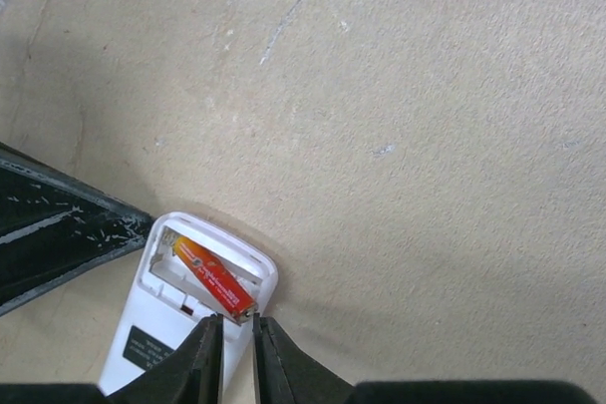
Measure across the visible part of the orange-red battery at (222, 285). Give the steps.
Physical size ≈ 4.2 cm
Opposite edges: (179, 236), (248, 315)
Apparent size = √((248 − 179)² + (315 − 236)²) = 105 px
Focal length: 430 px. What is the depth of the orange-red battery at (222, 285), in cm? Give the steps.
Distance = focal length × physical size ÷ apparent size = 430 × 4.2 ÷ 105 = 17.2 cm
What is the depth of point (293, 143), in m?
0.162
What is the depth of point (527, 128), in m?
0.134
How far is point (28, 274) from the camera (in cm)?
15.8
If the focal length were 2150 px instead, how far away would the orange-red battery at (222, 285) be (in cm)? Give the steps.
Distance = focal length × physical size ÷ apparent size = 2150 × 4.2 ÷ 105 = 86.0 cm
